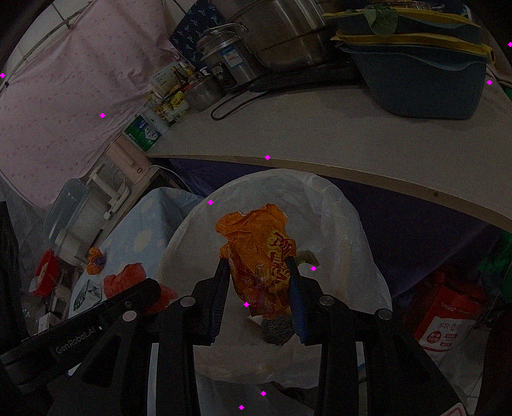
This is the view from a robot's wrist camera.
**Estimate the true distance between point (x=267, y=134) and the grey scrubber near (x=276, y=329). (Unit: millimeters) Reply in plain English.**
The estimated distance from the grey scrubber near (x=276, y=329) to point (x=267, y=134) is 315 millimeters.

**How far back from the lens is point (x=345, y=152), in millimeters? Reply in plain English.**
Seen from the camera, point (x=345, y=152) lies at a depth of 191 millimeters.

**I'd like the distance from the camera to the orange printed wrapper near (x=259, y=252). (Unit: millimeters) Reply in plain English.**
The estimated depth of the orange printed wrapper near (x=259, y=252) from the camera is 115 millimeters.

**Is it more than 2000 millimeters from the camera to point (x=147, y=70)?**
No.

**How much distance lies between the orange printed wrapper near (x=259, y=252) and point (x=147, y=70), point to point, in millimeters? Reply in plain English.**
The real-world distance between the orange printed wrapper near (x=259, y=252) and point (x=147, y=70) is approximately 1329 millimeters.

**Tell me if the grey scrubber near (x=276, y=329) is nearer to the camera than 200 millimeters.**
No.

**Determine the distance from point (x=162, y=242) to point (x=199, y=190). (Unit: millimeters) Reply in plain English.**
The distance separating point (x=162, y=242) and point (x=199, y=190) is roughly 650 millimeters.

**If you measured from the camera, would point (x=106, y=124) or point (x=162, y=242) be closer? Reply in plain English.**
Out of point (x=106, y=124) and point (x=162, y=242), closest to the camera is point (x=162, y=242).

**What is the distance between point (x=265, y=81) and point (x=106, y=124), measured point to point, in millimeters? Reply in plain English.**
The distance of point (x=265, y=81) from point (x=106, y=124) is about 968 millimeters.

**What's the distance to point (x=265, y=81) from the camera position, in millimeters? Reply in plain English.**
The depth of point (x=265, y=81) is 384 millimeters.

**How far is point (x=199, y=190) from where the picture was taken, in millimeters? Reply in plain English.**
As far as I can tell, point (x=199, y=190) is 965 millimeters from the camera.

